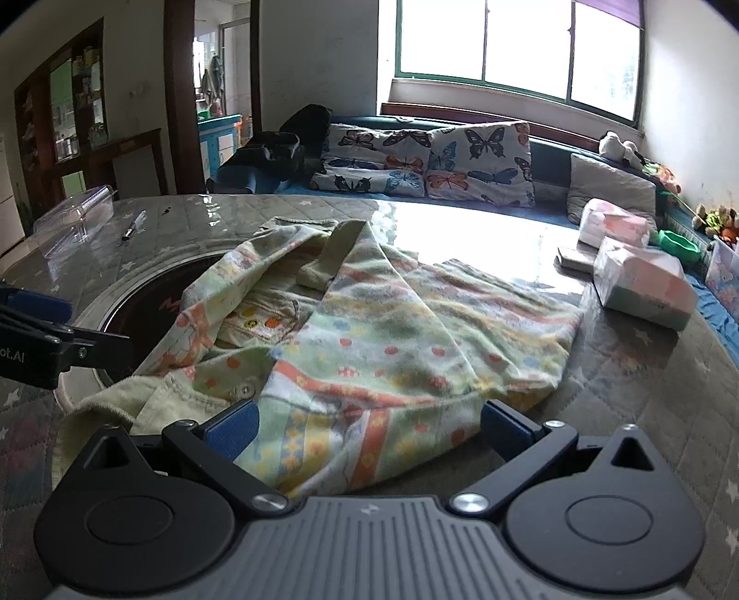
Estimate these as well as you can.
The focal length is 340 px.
distance from camera to the surface at column 556, row 344: 239 mm.
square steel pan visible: N.
the surface at column 290, row 188 z distance from camera: 1665 mm.
rumpled floral jacket in view: Y.
